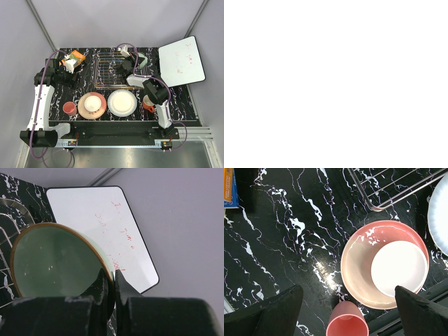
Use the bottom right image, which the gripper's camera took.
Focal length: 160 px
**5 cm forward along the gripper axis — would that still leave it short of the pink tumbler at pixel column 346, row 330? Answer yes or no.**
No.

